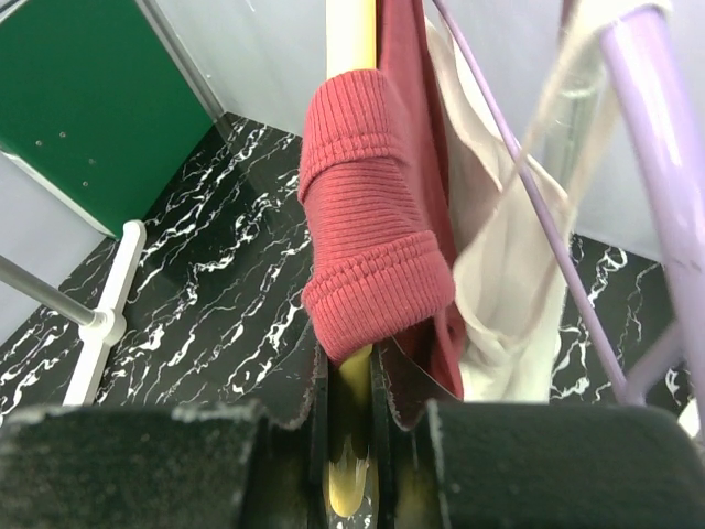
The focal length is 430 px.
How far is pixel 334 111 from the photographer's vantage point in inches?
3.72

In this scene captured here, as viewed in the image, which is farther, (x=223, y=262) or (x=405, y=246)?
(x=223, y=262)

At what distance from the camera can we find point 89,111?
617 millimetres

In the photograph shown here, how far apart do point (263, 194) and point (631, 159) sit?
0.514 metres

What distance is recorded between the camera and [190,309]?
628mm

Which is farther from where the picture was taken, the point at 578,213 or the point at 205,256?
the point at 205,256

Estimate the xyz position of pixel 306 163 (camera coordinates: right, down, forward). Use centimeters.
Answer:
(-1.2, -2.4, 10.0)

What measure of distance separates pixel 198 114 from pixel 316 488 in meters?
0.848

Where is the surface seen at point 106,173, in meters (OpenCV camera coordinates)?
(-0.390, -0.149, 0.665)

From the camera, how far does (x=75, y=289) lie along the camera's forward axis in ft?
2.295

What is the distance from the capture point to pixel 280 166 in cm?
73.5

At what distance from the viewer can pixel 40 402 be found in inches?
23.83

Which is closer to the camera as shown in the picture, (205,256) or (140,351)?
(140,351)

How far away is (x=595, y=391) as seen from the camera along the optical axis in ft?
1.503

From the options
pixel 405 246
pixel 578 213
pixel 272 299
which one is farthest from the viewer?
pixel 272 299

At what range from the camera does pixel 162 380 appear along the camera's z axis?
57.9cm

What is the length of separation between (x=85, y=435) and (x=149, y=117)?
79.1 cm

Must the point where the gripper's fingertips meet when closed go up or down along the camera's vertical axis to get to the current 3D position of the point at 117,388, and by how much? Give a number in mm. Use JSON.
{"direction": "down", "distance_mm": 145}

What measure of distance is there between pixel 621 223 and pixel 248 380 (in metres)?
0.493

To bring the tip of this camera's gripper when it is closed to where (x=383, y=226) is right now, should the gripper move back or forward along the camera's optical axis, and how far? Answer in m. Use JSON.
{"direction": "back", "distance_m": 0.055}

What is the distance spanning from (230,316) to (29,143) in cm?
34.6

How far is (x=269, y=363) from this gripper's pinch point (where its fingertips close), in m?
0.437

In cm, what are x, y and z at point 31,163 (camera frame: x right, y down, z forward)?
(-43.6, -14.1, 57.1)

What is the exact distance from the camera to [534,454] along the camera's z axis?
32mm

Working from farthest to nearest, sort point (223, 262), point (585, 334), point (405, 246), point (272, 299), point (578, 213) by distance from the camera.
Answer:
point (223, 262) → point (272, 299) → point (578, 213) → point (585, 334) → point (405, 246)

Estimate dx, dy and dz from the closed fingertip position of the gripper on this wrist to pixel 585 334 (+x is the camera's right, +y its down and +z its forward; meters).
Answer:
(0.263, 0.055, 0.340)

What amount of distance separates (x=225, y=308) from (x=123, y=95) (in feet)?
1.205
